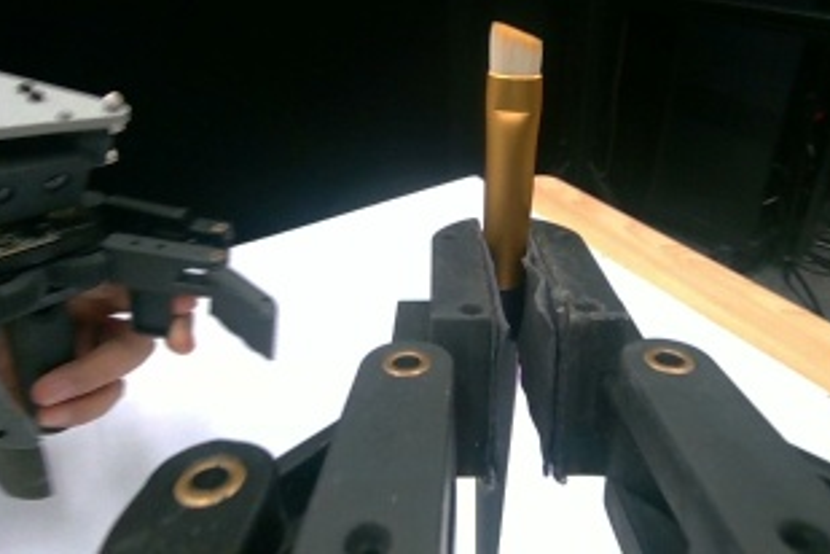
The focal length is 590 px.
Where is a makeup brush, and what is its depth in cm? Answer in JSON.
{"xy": [509, 122], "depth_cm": 9.4}
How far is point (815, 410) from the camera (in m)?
0.358
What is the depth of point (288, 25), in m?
1.059
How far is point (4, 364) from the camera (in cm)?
24.1
